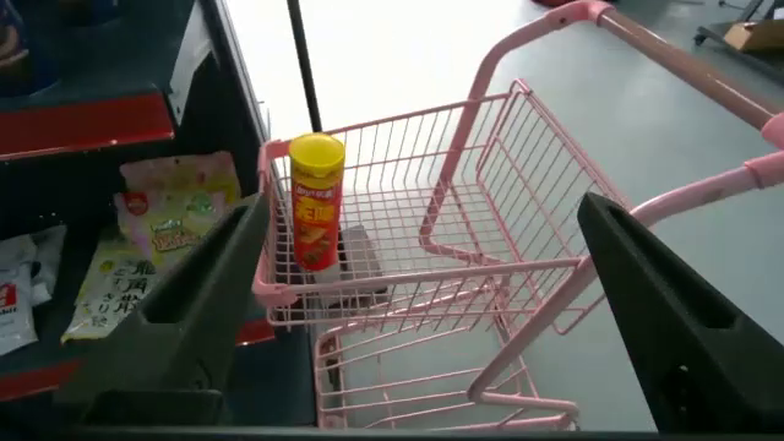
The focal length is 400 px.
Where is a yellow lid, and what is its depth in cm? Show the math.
Pixel: (316, 151)
Opposite edges: (289, 155), (344, 155)
Apparent size = 344 - 289 = 55 px
Physical size ≈ 6.6 cm
Depth = focal length × physical size / apparent size = 400 × 6.6 / 55 = 48.0 cm
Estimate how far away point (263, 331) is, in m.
0.685
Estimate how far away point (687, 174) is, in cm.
182.7
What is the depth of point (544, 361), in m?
1.173
